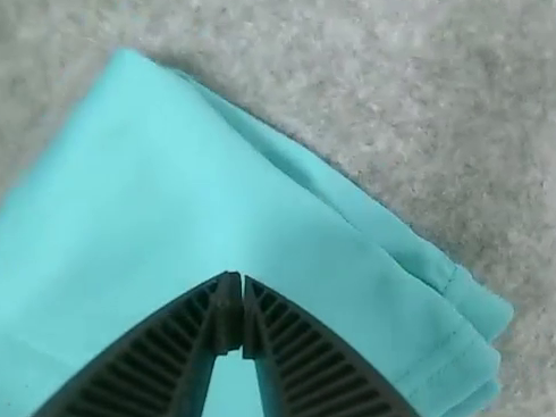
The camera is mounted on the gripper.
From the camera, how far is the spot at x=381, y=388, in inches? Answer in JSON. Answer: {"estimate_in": 3.6}
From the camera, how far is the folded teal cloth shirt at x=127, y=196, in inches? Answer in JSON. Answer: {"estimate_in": 6.7}
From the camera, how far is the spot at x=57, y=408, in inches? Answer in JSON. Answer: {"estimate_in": 3.3}
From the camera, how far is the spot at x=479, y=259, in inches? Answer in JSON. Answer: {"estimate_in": 8.1}
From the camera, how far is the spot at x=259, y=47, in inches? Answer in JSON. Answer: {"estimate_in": 7.1}
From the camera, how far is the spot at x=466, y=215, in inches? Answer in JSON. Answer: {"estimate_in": 7.9}
